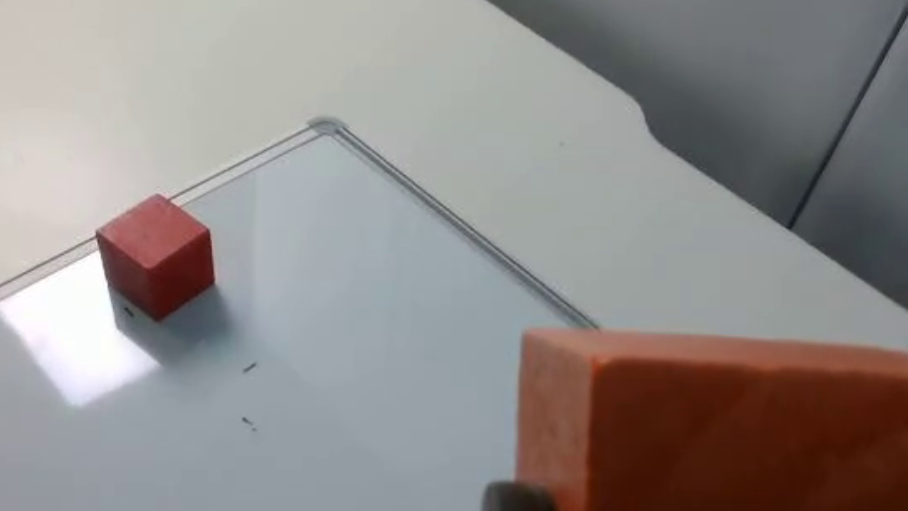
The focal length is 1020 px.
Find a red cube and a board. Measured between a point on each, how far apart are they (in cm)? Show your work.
Red cube: at (155, 249), depth ≈ 61.8 cm
Board: at (248, 473), depth ≈ 58.0 cm
Difference across the image ≈ 14.1 cm
Depth difference = 61.8 - 58.0 = 3.8 cm
Total distance = sqrt(difference across the image^2 + depth difference^2) = sqrt(14.1^2 + 3.8^2) = 14.6 cm
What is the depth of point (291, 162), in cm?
75.8
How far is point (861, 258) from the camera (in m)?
0.805
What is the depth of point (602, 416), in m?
0.096
